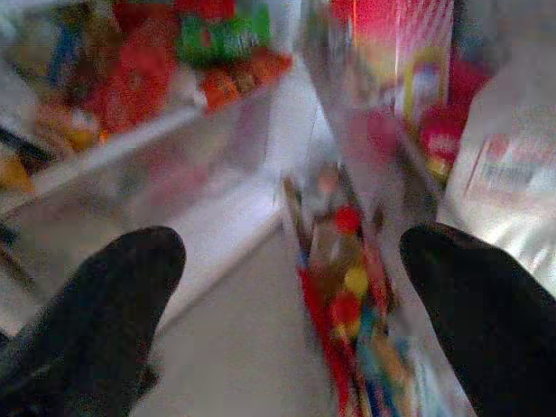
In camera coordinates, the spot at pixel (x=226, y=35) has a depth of 54 cm.
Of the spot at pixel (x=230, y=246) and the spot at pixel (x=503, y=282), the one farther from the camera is the spot at pixel (x=230, y=246).
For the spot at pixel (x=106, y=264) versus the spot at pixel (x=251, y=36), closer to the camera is the spot at pixel (x=106, y=264).
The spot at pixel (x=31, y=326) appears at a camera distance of 6 cm.
